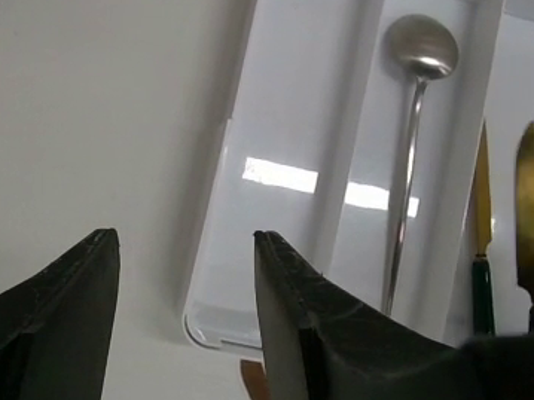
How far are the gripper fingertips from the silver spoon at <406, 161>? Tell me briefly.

Distance from the fingertips to the silver spoon at <406, 161>: 11.2in.

